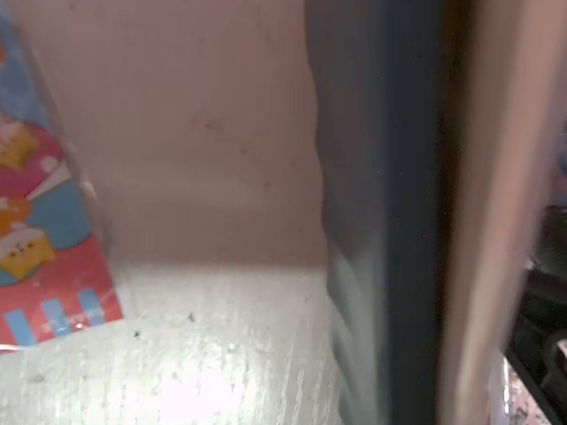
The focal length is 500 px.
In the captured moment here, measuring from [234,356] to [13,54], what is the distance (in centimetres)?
7.2

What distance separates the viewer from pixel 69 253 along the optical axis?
0.109m

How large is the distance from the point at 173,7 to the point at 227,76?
15 millimetres

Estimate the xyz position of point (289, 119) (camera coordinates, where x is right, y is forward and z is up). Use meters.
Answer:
(0.002, 0.111, 0.019)

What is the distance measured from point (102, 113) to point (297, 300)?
5.7cm

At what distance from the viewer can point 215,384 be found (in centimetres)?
12.6

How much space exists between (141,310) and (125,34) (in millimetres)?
53

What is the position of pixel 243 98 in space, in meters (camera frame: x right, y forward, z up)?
(-0.007, 0.107, 0.022)

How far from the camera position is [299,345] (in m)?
0.129

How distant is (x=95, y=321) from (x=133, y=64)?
0.049 m

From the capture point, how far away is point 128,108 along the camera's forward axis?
104 mm

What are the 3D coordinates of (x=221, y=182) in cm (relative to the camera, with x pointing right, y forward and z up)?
(-1.2, 11.2, 0.6)

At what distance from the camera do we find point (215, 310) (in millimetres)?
121

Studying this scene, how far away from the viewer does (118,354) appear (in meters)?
0.118

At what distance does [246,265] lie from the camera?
0.391 ft

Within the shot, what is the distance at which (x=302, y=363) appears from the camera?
0.131 metres

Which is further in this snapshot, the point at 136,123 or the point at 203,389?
the point at 203,389

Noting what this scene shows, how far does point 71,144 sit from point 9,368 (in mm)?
45

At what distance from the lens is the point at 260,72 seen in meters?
0.107

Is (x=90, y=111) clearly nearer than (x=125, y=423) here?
Yes
